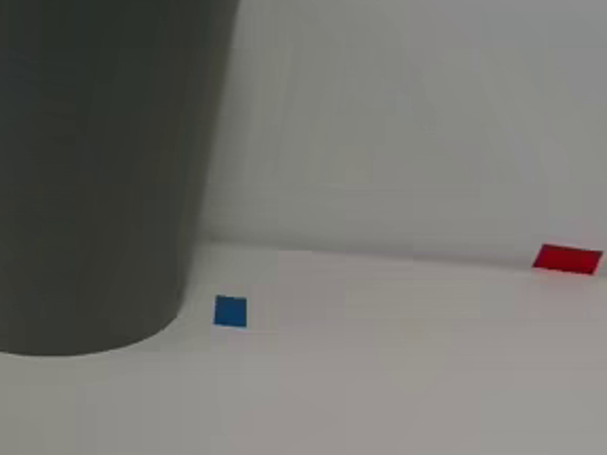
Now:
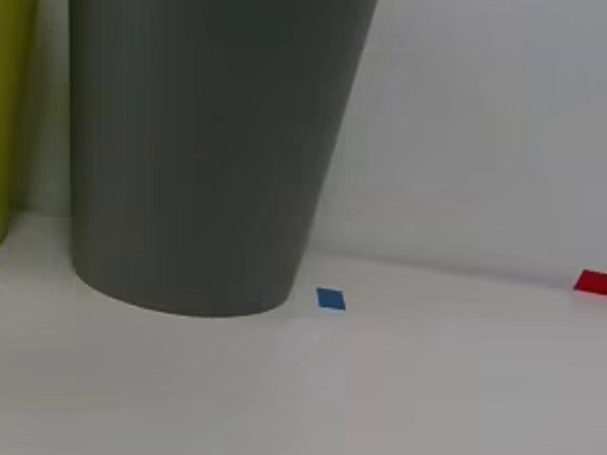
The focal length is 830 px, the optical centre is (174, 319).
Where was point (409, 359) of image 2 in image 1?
[316, 393]
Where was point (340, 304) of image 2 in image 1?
[241, 318]
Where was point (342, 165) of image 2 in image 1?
[251, 139]
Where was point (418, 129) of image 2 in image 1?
[337, 92]
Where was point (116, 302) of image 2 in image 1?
out of view
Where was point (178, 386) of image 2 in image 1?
out of view
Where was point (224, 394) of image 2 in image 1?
out of view
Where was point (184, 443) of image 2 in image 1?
out of view
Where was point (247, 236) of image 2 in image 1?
[110, 256]
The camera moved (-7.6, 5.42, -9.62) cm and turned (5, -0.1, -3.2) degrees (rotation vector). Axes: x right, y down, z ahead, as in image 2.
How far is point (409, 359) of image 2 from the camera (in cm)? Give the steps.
Same point in image 1: (316, 393)
Lens distortion: small
Corrected for the turn = (316, 393) rotated by (-5, 0.1, 3.2) degrees = (313, 475)
Disparity in y = 475 - 359 = 116 px
Pixels from centre = 475 - 319 = 156 px
Depth = (focal length · move down - pixels from centre · move ahead) / disparity = (830 · 5.42 - 156 · (-9.62)) / 116 = (4498.6 - (-1500.72)) / 116 = 5999.32 / 116 = 51.7 cm
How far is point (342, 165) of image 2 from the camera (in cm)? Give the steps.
Same point in image 1: (251, 139)
Lens distortion: small
Corrected for the turn = (251, 139) rotated by (-5, 0.1, 3.2) degrees = (259, 218)
Disparity in x = 259 - 342 = -83 px
Pixels from centre = 259 - 174 = 85 px
Depth = (focal length · move right - pixels from centre · move ahead) / disparity = (830 · (-7.6) - 85 · (-9.62)) / (-83) = (-6308 - (-817.7)) / (-83) = -5490.3 / (-83) = 66.1 cm
